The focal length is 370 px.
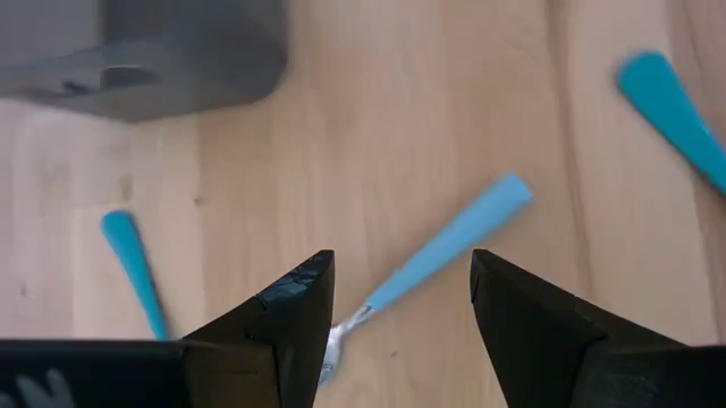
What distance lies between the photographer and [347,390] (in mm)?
178

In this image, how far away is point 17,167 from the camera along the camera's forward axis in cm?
23.7

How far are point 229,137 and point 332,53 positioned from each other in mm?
73

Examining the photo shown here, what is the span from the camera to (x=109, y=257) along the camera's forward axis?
21.6 centimetres

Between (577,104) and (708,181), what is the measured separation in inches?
2.39

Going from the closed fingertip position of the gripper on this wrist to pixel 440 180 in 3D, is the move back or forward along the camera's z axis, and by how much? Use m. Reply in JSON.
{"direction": "forward", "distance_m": 0.067}

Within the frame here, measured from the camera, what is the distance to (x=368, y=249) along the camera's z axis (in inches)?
7.15

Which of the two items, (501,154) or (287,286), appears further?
(501,154)

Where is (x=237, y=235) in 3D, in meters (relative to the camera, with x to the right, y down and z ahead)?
(-0.069, 0.015, 0.198)

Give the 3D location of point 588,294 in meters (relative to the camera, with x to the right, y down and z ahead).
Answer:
(0.097, 0.038, 0.159)

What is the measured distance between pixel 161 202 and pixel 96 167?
0.177ft

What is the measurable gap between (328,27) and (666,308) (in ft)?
0.68

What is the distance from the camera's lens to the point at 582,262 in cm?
16.0

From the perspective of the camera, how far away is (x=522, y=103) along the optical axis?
0.17 metres

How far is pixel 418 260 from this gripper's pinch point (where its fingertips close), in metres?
0.06

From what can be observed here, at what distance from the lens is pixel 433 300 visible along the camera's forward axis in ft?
0.57

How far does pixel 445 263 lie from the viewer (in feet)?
0.57

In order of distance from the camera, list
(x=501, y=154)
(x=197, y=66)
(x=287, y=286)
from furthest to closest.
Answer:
(x=501, y=154) → (x=197, y=66) → (x=287, y=286)

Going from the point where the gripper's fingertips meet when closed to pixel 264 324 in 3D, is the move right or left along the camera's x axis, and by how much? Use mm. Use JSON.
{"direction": "left", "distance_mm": 28}

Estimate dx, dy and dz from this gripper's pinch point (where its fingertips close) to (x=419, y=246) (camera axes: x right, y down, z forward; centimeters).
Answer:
(1.5, -0.1, 6.7)

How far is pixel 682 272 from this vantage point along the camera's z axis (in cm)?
15.2

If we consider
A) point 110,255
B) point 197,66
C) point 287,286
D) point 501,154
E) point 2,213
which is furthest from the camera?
point 2,213

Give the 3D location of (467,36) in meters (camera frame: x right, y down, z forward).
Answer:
(0.050, -0.084, 0.179)

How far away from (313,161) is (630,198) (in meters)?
0.15

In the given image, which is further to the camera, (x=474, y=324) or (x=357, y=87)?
(x=357, y=87)

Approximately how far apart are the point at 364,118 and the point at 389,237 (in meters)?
0.06
